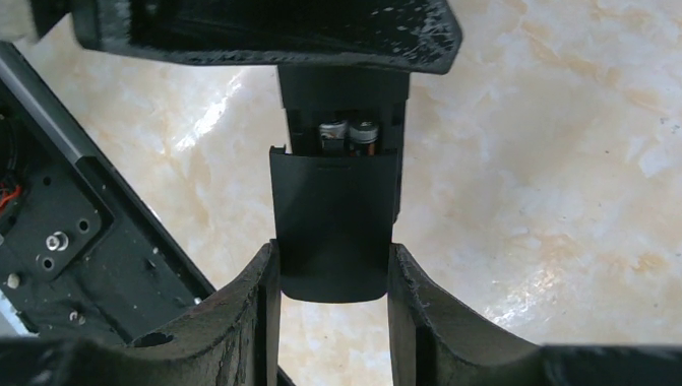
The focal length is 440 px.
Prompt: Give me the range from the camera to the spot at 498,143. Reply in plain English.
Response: Looking through the camera, the spot at 498,143 is about 9.7 inches away.

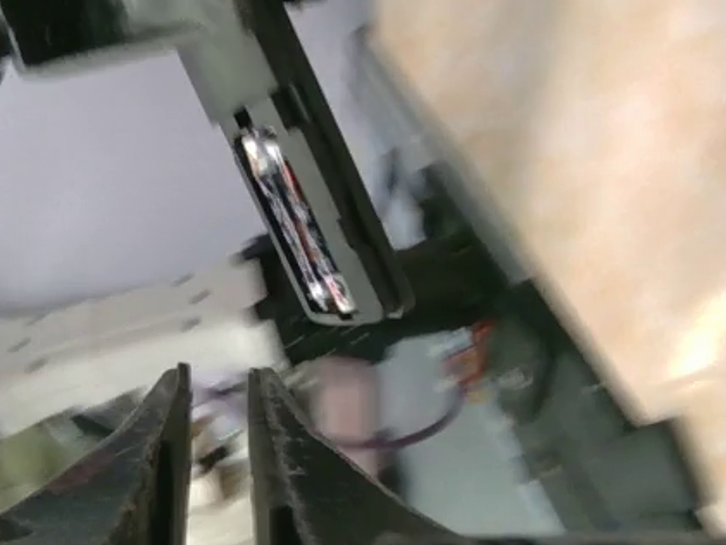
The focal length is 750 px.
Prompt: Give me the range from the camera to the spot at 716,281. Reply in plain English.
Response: Looking through the camera, the spot at 716,281 is about 11.9 inches away.

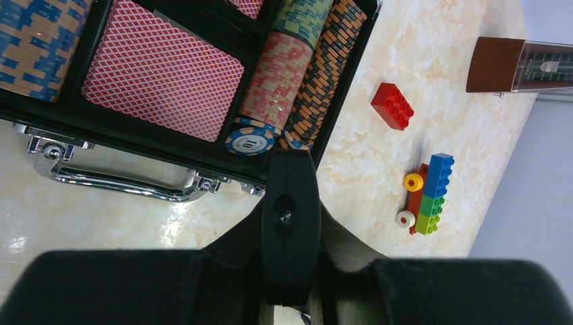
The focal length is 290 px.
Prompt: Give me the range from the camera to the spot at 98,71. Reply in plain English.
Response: Looking through the camera, the spot at 98,71 is about 6.5 inches away.

